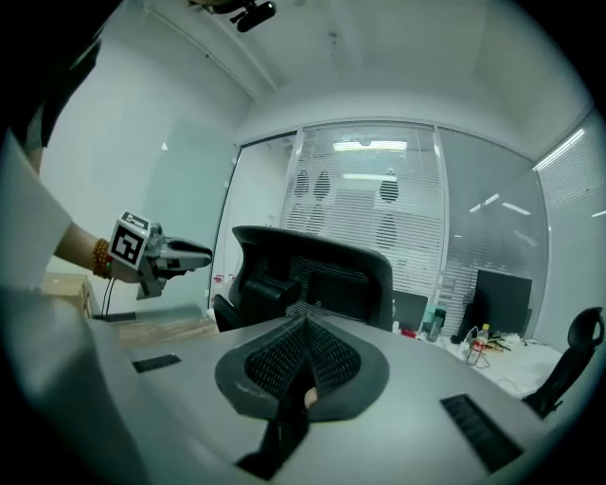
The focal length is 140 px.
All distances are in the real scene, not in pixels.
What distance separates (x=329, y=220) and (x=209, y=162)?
5.818 ft

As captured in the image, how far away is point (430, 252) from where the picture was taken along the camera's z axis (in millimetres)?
802

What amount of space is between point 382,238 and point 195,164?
7.320 ft

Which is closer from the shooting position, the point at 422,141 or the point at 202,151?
the point at 422,141

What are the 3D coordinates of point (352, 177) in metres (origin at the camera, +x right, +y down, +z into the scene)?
(0.411, -0.534, 1.108)

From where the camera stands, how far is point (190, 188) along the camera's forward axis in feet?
4.797

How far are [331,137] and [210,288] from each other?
7.796 ft

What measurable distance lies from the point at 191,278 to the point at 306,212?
166.0 centimetres

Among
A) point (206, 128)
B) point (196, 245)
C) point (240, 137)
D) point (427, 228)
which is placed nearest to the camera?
point (196, 245)

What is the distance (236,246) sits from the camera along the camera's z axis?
183.9 cm

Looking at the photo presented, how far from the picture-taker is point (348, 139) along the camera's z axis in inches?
44.87

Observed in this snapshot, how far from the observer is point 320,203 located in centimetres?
121.6

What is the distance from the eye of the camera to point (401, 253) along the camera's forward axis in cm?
89.6

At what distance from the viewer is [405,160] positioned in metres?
0.916

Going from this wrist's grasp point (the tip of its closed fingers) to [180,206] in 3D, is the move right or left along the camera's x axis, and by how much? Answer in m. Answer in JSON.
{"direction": "left", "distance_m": 1.492}

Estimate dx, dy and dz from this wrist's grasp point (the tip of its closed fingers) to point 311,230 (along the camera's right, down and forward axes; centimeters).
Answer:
(7.8, -14.4, 111.6)

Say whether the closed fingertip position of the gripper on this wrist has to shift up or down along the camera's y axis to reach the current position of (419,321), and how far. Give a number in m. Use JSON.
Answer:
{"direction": "down", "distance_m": 0.440}

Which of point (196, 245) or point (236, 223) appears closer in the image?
point (196, 245)

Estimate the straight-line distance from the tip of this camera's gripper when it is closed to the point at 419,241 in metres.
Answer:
1.108

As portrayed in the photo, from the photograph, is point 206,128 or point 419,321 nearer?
point 419,321

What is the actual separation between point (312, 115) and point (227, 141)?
50.79 inches

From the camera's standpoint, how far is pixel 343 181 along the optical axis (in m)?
1.142

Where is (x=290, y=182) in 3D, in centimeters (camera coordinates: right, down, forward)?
(-13.5, -59.1, 137.1)

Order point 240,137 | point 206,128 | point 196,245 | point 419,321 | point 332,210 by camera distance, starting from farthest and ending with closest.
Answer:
point 240,137, point 206,128, point 332,210, point 419,321, point 196,245

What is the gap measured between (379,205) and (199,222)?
2030 mm

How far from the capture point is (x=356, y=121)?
1096mm

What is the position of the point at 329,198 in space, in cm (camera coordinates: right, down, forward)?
(22.5, -36.5, 118.3)
